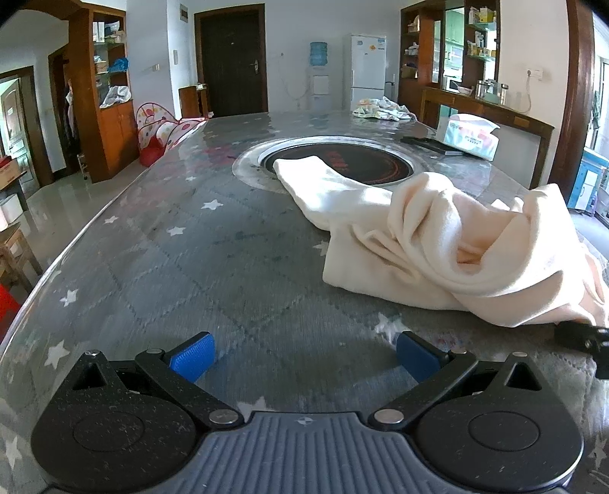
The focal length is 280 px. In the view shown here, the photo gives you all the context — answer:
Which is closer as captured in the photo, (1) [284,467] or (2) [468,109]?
(1) [284,467]

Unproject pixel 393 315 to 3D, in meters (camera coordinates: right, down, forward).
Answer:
(0.055, 0.031, 0.171)

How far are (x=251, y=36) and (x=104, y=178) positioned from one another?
2845 millimetres

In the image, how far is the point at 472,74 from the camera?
2055mm

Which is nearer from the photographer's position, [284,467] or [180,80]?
[284,467]

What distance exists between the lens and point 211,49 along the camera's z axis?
310.8cm

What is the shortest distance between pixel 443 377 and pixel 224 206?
0.895ft

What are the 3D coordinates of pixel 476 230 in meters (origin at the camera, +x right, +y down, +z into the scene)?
(0.112, -0.024, 0.162)

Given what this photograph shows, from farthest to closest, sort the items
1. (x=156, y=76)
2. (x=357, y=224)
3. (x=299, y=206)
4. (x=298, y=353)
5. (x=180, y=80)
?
(x=180, y=80) → (x=156, y=76) → (x=299, y=206) → (x=357, y=224) → (x=298, y=353)

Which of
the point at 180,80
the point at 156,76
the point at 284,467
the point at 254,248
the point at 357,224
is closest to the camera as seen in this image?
the point at 284,467

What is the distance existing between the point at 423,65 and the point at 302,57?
1718mm

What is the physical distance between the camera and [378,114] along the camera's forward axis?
74.2cm

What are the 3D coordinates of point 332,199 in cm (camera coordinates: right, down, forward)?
(2.6, -6.9, 28.3)

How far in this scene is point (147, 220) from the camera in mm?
279

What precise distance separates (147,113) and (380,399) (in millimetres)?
3809

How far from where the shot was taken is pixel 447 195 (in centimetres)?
15.2

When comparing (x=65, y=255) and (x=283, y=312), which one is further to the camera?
(x=65, y=255)

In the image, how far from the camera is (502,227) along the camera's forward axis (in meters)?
0.150

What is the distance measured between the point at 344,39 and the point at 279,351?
444.1 centimetres

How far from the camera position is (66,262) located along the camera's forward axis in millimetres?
222

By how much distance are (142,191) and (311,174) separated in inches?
9.68

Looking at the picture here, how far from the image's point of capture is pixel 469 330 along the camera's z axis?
0.158 metres

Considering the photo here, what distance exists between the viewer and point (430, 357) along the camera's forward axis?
0.101 m
